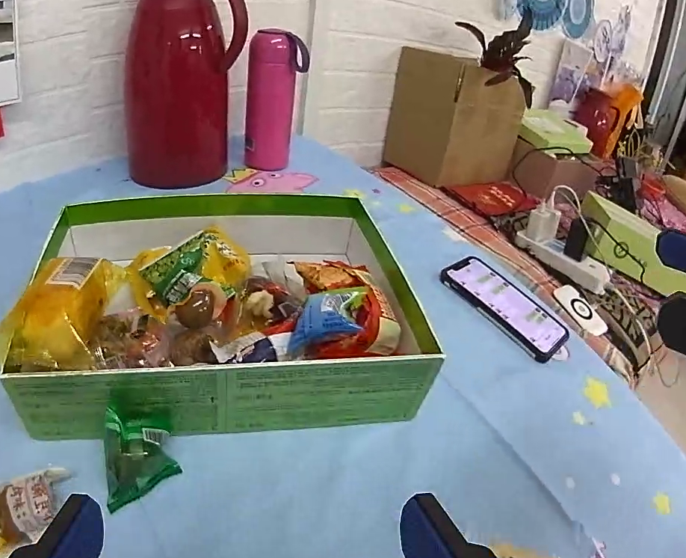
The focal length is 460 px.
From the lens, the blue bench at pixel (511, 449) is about 32.7 cm away.
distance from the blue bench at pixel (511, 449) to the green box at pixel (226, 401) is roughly 22.2 cm
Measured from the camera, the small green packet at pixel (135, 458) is 22.5 cm away.
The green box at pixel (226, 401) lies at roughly 26.6 cm from the camera.
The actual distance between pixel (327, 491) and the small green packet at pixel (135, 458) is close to 12.3 cm.
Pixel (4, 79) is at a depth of 42.0 cm.
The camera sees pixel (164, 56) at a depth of 47.2 cm.
